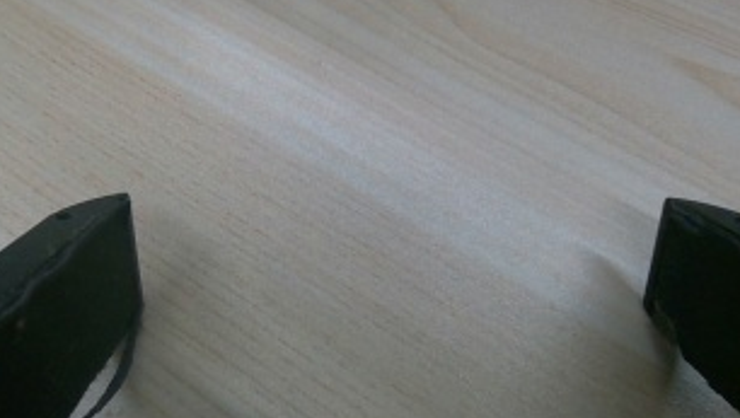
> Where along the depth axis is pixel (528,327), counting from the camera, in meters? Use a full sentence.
Pixel (528,327) has a depth from the camera of 0.099 meters.
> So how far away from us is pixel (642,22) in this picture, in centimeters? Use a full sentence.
The z-distance from the camera to pixel (642,22) is 13.1 centimeters.
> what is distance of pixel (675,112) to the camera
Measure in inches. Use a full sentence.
Relative to the camera, pixel (675,112) sits at a depth of 4.7 inches.
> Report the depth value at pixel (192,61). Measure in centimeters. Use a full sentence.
The camera is separated from pixel (192,61) by 12.0 centimeters.
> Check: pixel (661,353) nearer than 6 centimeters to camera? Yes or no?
No.
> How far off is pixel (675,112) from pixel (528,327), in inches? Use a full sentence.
In the real scene, pixel (528,327) and pixel (675,112) are separated by 2.5 inches, point to point.
